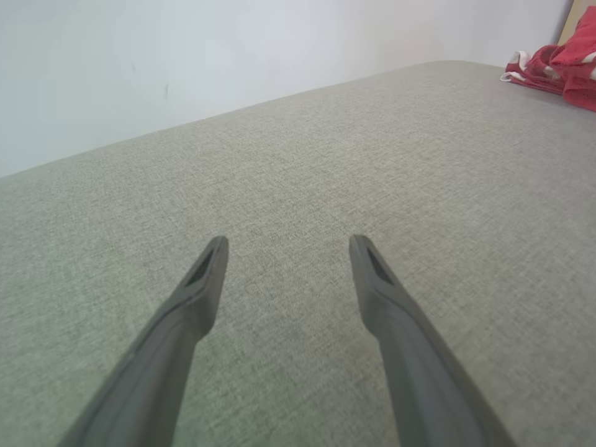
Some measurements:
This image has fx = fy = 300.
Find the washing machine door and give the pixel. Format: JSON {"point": null}
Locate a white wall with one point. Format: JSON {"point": [73, 75]}
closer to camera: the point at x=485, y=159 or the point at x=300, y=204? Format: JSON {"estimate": "point at x=300, y=204"}
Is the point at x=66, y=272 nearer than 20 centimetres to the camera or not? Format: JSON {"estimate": true}
